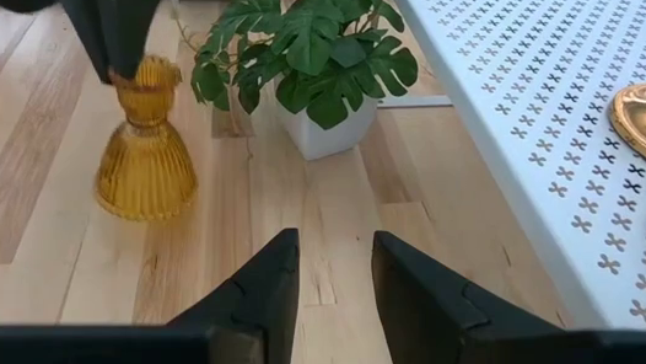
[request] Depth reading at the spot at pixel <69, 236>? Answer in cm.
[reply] Seen from the camera, the spot at pixel <69, 236> lies at a depth of 27.7 cm.
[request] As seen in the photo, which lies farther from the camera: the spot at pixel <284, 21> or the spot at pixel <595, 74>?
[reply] Checking the spot at pixel <284, 21> against the spot at pixel <595, 74>, the farther from the camera turns out to be the spot at pixel <284, 21>.
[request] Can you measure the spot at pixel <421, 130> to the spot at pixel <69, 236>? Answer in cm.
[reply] Measured in 3D, the distance from the spot at pixel <421, 130> to the spot at pixel <69, 236> is 30.8 cm.
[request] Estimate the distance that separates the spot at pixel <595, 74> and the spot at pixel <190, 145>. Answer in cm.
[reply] The 3D distance between the spot at pixel <595, 74> and the spot at pixel <190, 145> comes to 29.0 cm.
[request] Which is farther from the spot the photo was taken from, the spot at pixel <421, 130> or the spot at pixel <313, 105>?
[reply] Of the two, the spot at pixel <421, 130> and the spot at pixel <313, 105>, the farther is the spot at pixel <421, 130>.
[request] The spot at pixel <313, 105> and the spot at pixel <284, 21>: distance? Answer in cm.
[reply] The distance of the spot at pixel <313, 105> from the spot at pixel <284, 21> is about 5.6 cm.
